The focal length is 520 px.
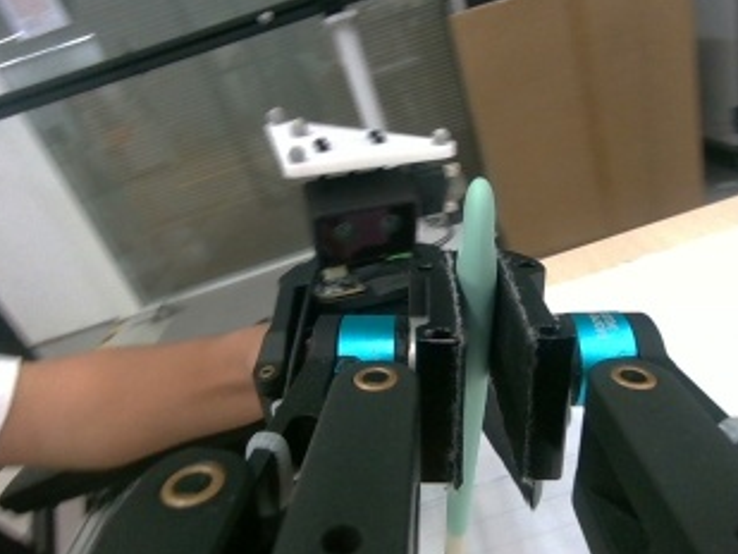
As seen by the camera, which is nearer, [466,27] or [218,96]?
[466,27]

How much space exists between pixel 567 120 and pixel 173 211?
1.74 metres

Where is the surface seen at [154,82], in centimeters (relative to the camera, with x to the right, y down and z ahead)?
(-87.7, -80.1, 221.4)

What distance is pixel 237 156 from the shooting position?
234.7 cm

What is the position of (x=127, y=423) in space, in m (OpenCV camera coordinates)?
(-0.166, 0.102, 0.375)

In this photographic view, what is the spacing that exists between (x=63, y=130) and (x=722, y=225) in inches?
97.35

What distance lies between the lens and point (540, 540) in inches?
10.60

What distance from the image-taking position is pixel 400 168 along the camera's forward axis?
0.20m

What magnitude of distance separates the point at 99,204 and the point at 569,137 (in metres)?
2.00

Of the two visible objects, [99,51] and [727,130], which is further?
[99,51]

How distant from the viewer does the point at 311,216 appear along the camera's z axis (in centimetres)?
19.4

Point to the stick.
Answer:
(478, 266)

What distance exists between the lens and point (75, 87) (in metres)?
1.20

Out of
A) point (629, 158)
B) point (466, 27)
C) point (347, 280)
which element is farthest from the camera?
point (629, 158)

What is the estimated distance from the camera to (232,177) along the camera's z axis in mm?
2383

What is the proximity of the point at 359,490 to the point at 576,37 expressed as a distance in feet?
5.70

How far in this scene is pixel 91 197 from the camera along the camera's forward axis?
2393 millimetres

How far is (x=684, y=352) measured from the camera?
1.143ft
